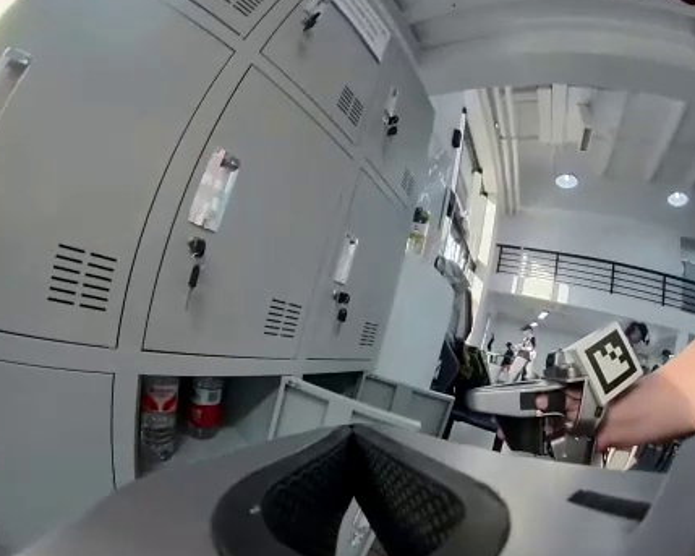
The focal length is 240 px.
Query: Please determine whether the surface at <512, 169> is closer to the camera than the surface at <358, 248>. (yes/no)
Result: no
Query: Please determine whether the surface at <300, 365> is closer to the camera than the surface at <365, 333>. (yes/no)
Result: yes
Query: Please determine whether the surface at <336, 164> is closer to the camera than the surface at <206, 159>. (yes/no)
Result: no
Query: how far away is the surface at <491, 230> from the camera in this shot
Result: 566.4cm
